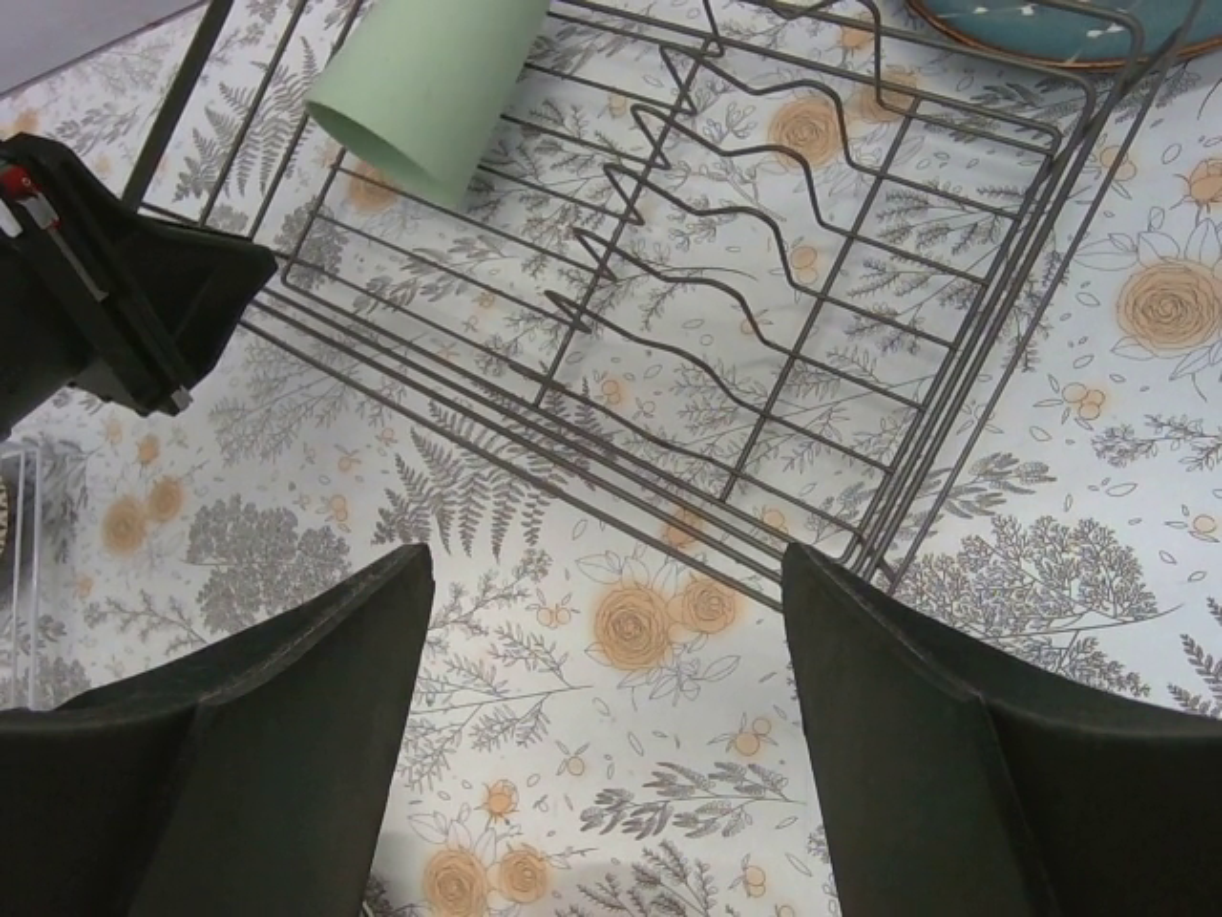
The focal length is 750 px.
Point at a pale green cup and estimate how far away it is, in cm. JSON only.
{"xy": [413, 94], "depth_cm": 34.9}
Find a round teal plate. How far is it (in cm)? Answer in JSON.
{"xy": [1041, 33], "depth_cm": 32.2}
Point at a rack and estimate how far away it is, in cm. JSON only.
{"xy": [875, 243], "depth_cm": 33.5}
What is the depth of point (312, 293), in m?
0.472
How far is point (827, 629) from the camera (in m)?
0.118
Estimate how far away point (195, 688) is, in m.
0.078
